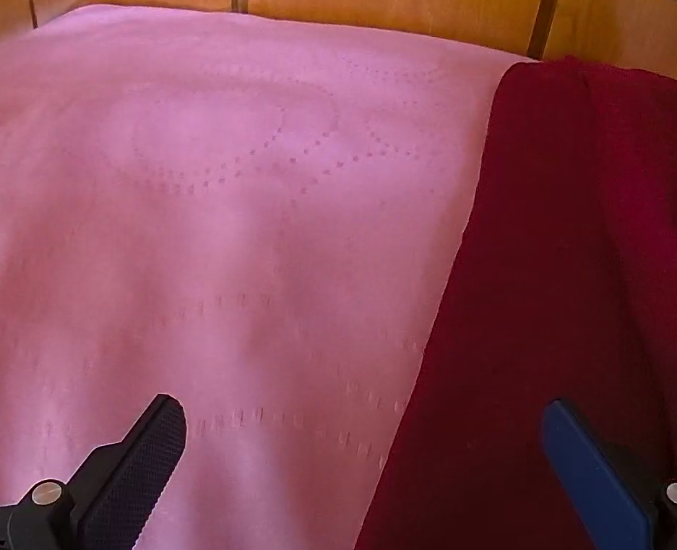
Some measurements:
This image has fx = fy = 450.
Input: Find a pink bedspread. Give the pixel, then the depth in cm.
Output: (149, 230), 18.9 cm
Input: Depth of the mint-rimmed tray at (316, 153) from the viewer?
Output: The camera can't see the mint-rimmed tray from here.
